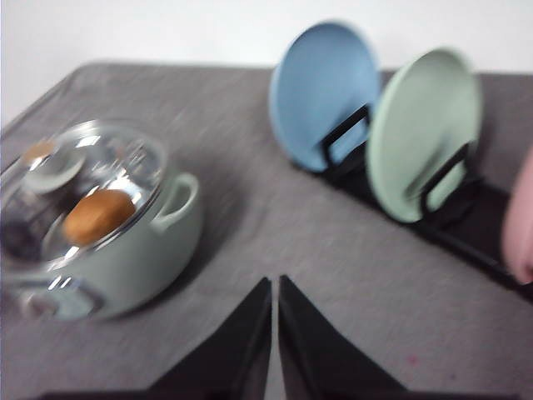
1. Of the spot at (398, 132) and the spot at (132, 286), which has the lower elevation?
The spot at (132, 286)
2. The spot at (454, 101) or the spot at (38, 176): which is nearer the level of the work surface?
The spot at (454, 101)
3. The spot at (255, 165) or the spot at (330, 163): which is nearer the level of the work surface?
The spot at (255, 165)
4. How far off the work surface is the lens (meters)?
0.410 m
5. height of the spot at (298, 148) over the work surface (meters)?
0.070 m
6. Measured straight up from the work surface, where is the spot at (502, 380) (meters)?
0.000 m
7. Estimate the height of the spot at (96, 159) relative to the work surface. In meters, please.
0.105 m
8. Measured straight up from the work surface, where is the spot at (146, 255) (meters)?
0.089 m
